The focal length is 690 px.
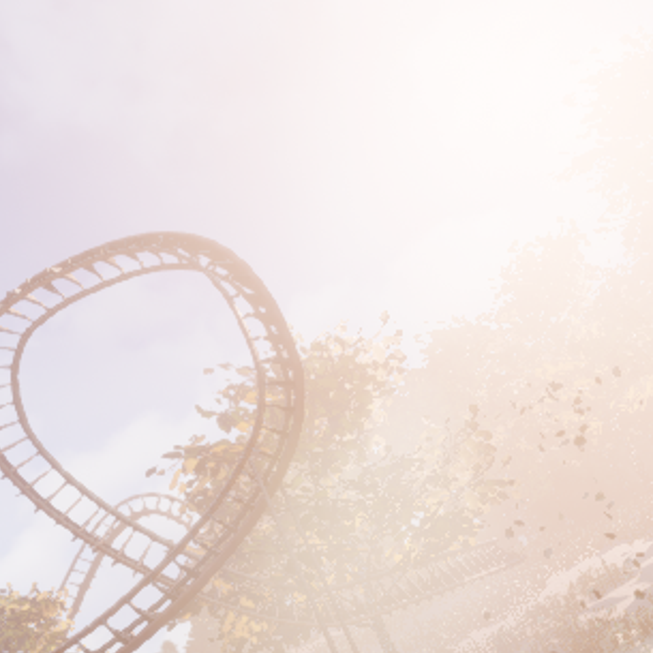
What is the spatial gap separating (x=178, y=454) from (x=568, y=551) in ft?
148

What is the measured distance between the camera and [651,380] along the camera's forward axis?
61127 millimetres

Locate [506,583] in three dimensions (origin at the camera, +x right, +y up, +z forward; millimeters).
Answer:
(16313, -23184, 58485)

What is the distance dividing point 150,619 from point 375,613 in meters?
13.2

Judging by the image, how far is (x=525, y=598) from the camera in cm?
4887

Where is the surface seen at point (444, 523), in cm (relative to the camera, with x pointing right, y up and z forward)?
(552, -910, 3041)

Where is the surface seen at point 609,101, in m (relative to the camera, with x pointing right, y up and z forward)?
(27.61, 21.55, 64.15)

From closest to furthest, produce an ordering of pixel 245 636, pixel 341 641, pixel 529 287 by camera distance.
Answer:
pixel 245 636
pixel 529 287
pixel 341 641

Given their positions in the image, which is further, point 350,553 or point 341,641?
point 341,641

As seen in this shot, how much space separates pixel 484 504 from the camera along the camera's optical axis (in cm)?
3280

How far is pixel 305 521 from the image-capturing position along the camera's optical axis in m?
27.6

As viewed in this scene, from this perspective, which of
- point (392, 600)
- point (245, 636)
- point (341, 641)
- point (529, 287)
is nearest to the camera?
point (245, 636)

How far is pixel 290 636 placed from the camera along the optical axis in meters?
32.6

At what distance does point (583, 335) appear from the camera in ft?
219

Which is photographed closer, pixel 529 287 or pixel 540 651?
pixel 540 651

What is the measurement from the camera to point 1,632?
39243 mm

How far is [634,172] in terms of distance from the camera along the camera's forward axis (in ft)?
205

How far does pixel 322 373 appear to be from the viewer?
33595 mm

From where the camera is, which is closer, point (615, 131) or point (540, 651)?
point (540, 651)

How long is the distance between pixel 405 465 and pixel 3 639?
81.1ft

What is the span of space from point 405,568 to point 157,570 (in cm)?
1436

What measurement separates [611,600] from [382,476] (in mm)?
19050

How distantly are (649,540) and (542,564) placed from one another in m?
15.0
